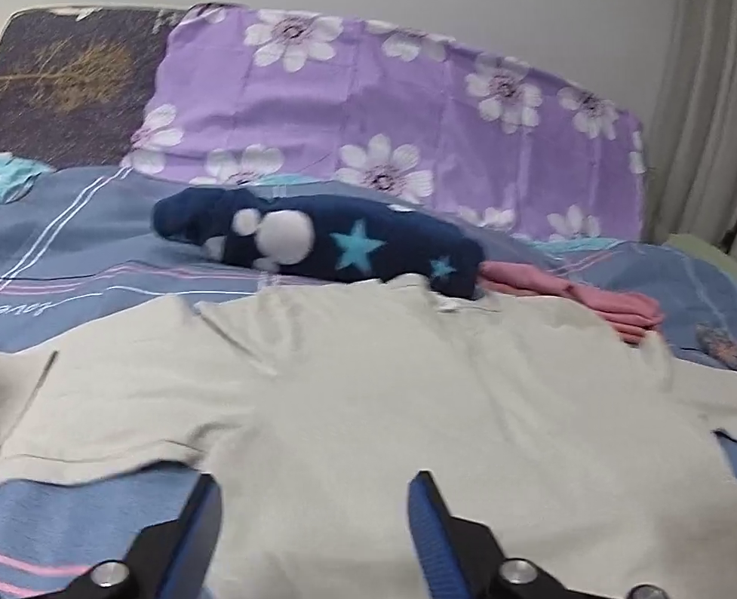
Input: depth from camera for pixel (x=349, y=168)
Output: 1073 millimetres from the camera.
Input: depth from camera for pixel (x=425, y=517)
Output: 100 millimetres from the camera.
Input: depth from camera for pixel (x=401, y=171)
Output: 1107 millimetres from the camera.
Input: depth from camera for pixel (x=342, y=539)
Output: 202 millimetres from the camera.
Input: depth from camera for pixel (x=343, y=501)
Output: 223 millimetres from the camera.
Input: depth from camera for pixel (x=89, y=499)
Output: 188 millimetres from the camera.
